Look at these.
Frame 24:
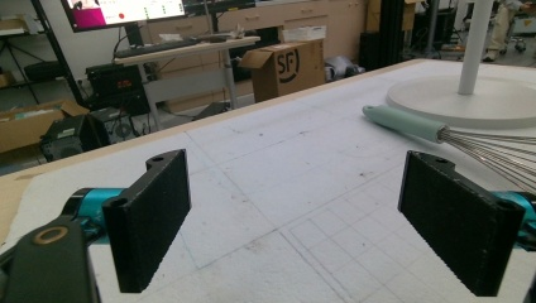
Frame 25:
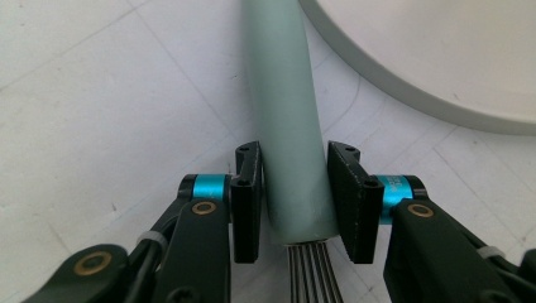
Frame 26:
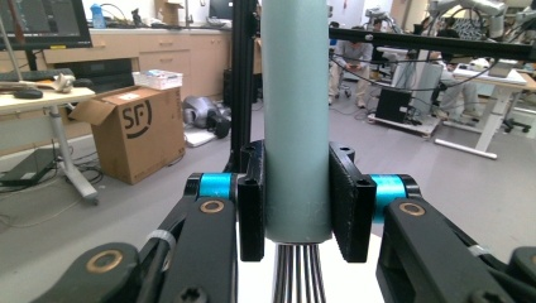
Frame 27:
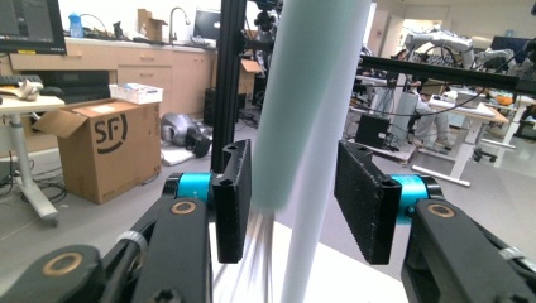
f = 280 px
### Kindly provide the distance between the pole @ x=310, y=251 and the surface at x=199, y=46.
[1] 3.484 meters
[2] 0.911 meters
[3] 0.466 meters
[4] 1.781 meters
[1]

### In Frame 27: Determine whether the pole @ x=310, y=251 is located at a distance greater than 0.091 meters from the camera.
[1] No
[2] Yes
[2]

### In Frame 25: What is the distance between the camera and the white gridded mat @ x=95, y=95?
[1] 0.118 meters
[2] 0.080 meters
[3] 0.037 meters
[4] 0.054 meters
[1]

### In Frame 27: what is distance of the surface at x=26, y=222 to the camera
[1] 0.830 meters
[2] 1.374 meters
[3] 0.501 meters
[2]

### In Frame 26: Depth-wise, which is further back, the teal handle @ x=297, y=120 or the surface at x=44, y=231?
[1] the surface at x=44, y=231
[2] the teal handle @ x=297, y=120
[1]

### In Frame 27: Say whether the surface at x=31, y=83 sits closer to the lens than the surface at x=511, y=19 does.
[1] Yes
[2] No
[1]

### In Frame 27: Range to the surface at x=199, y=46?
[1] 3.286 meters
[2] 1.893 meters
[1]

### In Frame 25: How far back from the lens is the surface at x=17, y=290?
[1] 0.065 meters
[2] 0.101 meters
[2]

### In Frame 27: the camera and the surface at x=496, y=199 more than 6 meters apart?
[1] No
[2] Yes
[1]

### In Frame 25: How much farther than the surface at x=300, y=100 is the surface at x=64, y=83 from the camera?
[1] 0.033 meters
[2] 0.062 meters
[1]

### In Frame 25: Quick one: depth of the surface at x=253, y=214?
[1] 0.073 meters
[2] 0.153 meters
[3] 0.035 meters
[1]

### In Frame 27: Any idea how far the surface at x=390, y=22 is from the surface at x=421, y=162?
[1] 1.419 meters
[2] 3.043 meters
[2]

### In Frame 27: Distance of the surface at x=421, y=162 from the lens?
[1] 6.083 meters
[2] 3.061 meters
[2]

